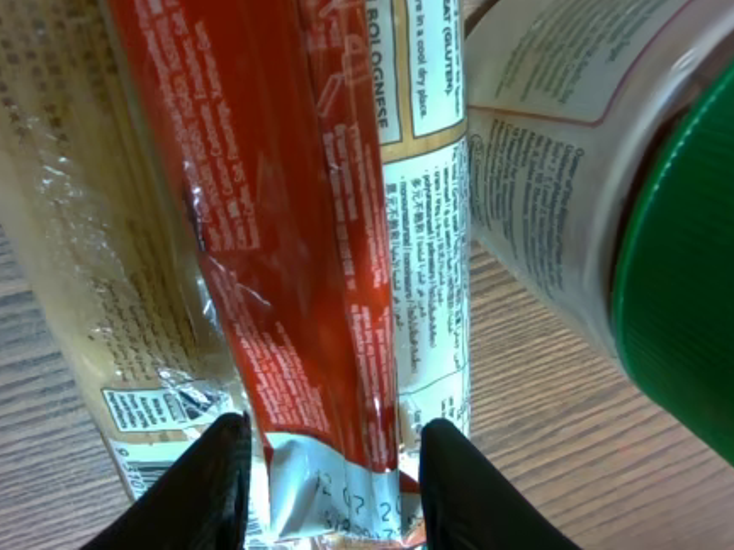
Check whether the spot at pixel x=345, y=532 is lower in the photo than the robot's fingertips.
yes
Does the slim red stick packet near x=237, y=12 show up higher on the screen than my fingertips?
yes
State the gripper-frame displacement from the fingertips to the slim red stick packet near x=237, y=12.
left: 1.1cm, up: 6.9cm and back: 0.4cm
